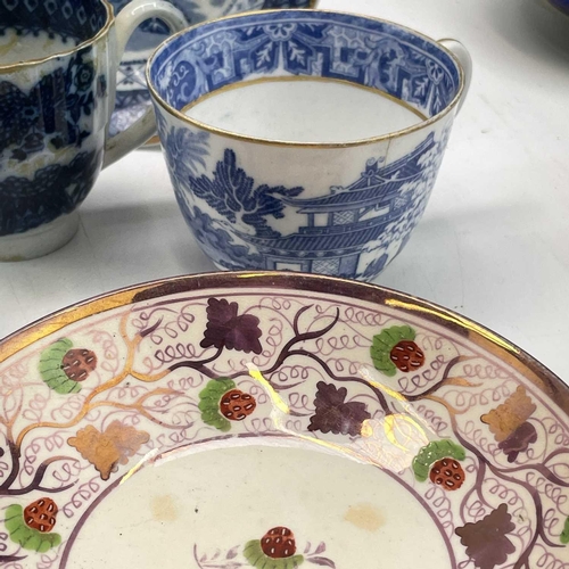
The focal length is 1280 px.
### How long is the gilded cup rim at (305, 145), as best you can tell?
About 8.3 cm.

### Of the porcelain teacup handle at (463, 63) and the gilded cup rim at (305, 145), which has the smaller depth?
The gilded cup rim is nearer.

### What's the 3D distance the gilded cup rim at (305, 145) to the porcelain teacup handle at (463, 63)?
7.7 cm or so.

